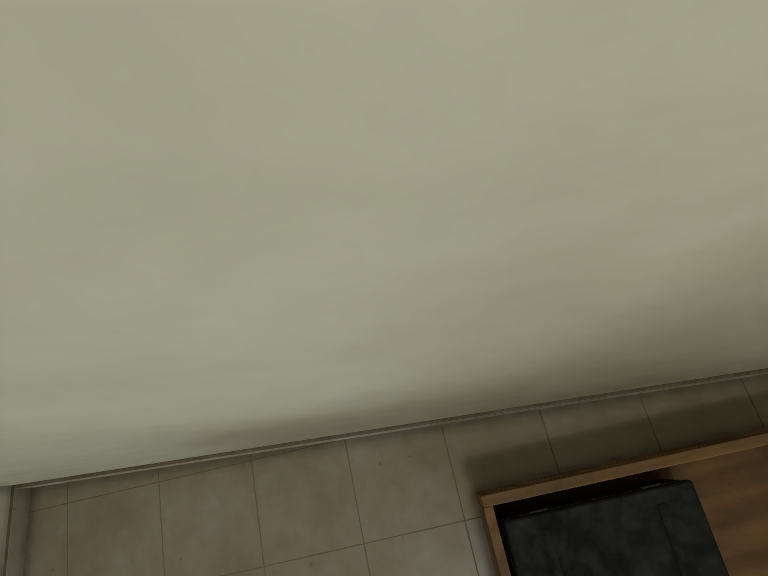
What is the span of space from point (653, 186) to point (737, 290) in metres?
0.354

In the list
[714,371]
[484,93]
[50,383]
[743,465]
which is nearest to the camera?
[484,93]

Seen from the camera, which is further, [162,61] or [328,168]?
[328,168]

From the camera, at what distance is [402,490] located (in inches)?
61.54

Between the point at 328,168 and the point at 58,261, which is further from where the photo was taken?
the point at 58,261

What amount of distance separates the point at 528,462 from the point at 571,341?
990mm

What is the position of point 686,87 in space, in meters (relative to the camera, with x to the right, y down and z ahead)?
(0.125, -0.083, 0.212)

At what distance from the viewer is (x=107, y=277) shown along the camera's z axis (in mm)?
303

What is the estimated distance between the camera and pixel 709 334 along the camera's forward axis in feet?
2.623

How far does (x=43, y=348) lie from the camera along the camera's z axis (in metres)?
0.409

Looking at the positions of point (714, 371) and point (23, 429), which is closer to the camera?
point (23, 429)

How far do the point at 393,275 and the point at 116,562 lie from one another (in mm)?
1703

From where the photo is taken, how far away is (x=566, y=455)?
60.93 inches

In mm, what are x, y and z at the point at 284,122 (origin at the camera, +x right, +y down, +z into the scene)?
(-38, -64, 197)

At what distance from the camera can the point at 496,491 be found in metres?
1.366

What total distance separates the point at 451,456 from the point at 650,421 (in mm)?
612

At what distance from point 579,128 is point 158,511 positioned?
1.781 m

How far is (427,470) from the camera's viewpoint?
5.165 feet

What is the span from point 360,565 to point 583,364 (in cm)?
100.0

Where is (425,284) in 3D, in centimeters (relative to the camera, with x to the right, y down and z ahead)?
(3.2, -0.3, 39.4)

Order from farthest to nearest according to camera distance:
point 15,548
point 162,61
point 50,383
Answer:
point 15,548 > point 50,383 > point 162,61

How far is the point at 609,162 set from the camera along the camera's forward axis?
260mm

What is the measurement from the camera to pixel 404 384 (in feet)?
2.747
